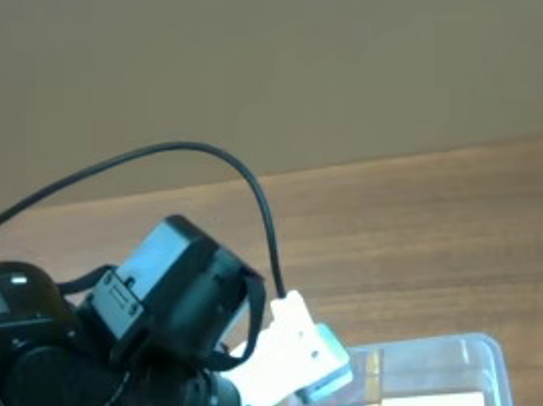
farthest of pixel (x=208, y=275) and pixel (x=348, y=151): pixel (x=348, y=151)
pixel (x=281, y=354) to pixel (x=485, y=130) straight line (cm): 46.9
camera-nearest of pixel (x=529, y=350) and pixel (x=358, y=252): pixel (x=529, y=350)
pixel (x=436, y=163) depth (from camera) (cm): 80.1
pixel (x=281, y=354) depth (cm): 43.8
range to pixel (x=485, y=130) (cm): 78.4
